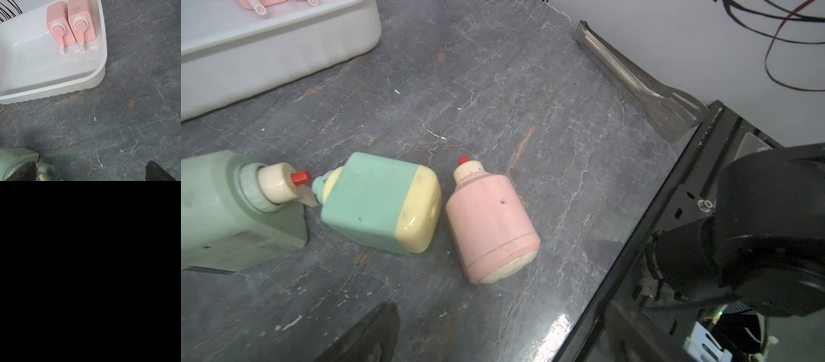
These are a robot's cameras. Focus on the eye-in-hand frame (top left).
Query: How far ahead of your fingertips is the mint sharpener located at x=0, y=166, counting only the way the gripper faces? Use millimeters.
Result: 64 mm
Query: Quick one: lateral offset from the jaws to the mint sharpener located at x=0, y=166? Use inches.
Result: 6.0 in left
